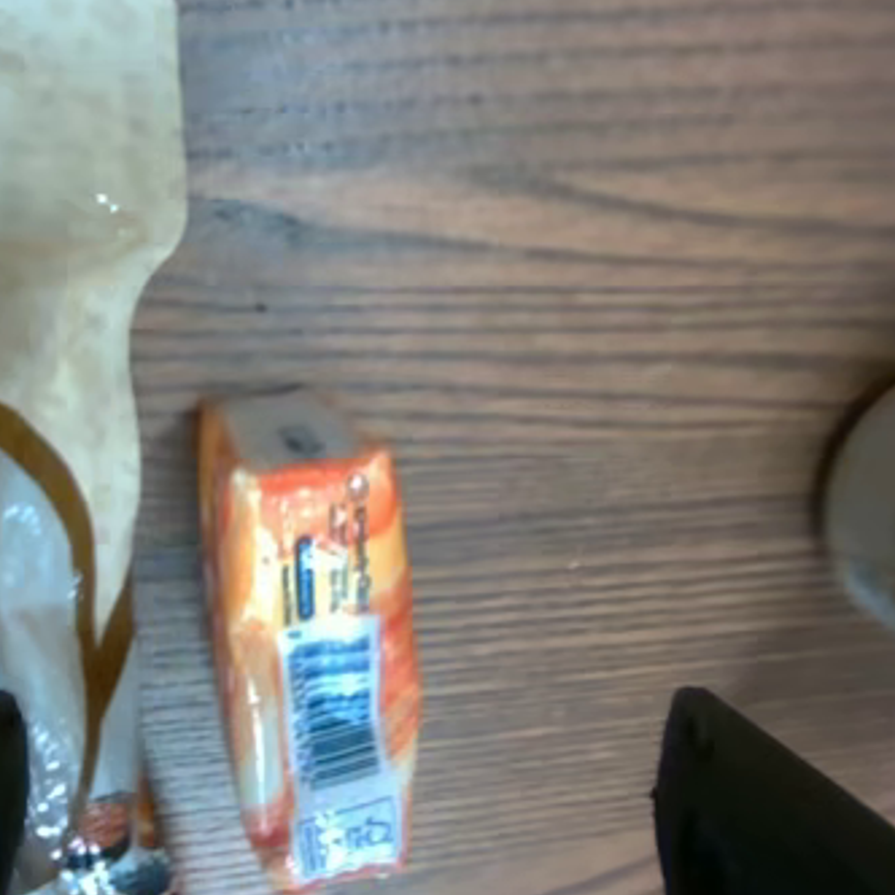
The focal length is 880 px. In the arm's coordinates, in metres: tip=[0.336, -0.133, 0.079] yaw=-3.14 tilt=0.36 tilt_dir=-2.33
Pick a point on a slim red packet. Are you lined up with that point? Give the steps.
Slim red packet: at (300, 481)
Spot straight below the gripper: (264, 614)
Gap right in the picture ≈ 0.005 m
Gap up in the picture ≈ 0.020 m
Picture right, in the arm's axes = (cos(yaw), sin(yaw)) = (cos(-3.14), sin(-3.14)) = (-1.000, -0.002)
Picture up, in the arm's axes = (-sin(yaw), cos(yaw)) = (0.002, -1.000)
Move = gap right × picture right + gap up × picture up = 0.005 × (-1.000, -0.002) + 0.020 × (0.002, -1.000) = (-0.005, -0.020) m
Target = tip + move = (0.336, -0.133) + (-0.005, -0.020) = (0.331, -0.153) m
Length of the move = √((-0.005)² + (-0.020)²) = 0.021 m
Lined up (within 0.02 m)? 0.021 ≥ 0.02, so no
